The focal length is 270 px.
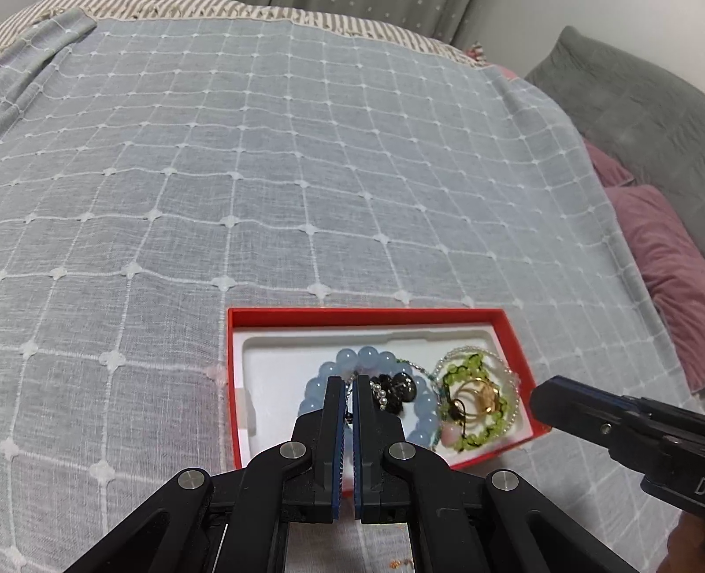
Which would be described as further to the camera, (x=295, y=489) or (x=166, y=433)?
(x=166, y=433)

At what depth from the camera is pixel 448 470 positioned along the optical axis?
70 millimetres

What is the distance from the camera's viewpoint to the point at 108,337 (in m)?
0.165

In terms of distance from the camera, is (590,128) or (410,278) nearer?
(410,278)

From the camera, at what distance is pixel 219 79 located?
0.457 meters

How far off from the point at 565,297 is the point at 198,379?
16.51 inches

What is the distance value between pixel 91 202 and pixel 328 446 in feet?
1.033

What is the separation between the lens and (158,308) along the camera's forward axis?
19.1 cm

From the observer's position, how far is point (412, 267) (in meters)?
0.298

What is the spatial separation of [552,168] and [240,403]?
2.255 ft

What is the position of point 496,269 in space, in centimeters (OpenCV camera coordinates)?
(16.6, -3.0, 34.5)

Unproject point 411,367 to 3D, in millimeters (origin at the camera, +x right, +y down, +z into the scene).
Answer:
(34, 41, 178)

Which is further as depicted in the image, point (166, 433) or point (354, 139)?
point (354, 139)

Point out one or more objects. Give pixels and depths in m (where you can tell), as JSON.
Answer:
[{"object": "red box", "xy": [365, 314], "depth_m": 0.175}, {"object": "blue bead bracelet", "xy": [370, 356]}, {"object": "bedspread", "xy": [265, 176], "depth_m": 0.317}, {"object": "dark charm", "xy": [396, 387], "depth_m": 0.158}]

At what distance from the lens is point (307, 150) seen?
384 millimetres

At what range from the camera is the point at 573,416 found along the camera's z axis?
0.104 metres

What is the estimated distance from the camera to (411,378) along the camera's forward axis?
0.163m

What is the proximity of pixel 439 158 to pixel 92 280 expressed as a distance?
0.520 metres
